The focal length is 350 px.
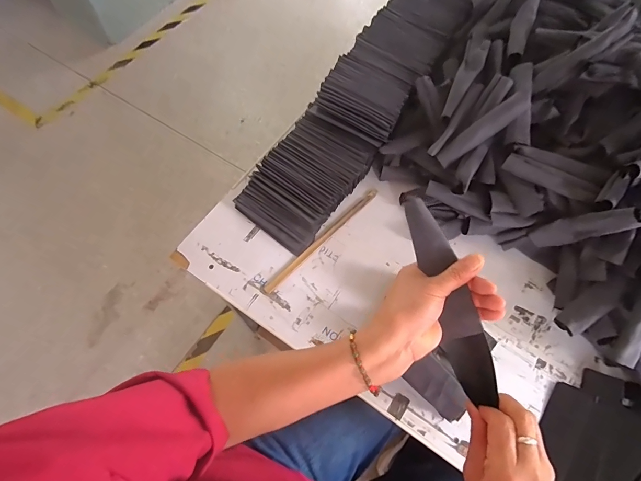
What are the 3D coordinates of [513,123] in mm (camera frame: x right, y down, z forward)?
(306, -186, 560)

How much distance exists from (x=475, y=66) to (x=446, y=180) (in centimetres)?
20.3

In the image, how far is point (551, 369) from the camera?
53.5 cm

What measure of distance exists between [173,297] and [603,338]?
4.321ft

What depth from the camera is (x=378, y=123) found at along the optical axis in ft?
2.05

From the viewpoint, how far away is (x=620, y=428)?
48.4cm

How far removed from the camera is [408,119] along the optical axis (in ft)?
2.22

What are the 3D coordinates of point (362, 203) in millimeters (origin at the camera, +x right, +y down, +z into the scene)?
(77, -68, 650)

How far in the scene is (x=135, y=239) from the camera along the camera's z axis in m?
1.53

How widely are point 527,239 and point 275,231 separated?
42.0cm

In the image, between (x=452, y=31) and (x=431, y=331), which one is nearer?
(x=431, y=331)

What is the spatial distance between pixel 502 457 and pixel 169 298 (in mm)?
1314

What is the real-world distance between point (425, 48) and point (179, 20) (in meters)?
1.95

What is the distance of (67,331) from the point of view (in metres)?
1.31

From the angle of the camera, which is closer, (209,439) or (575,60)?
(209,439)

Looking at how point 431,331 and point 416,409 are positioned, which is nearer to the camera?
point 431,331

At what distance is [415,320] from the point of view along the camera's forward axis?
0.34 m

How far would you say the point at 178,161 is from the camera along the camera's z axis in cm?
174.1

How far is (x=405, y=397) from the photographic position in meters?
0.51

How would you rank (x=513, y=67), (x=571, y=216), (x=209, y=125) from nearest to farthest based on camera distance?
(x=571, y=216) → (x=513, y=67) → (x=209, y=125)

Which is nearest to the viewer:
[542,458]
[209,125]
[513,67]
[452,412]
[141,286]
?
[542,458]

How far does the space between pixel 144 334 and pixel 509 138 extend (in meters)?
1.27

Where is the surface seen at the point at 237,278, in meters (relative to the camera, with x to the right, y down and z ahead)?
(-0.138, 0.063, 0.585)
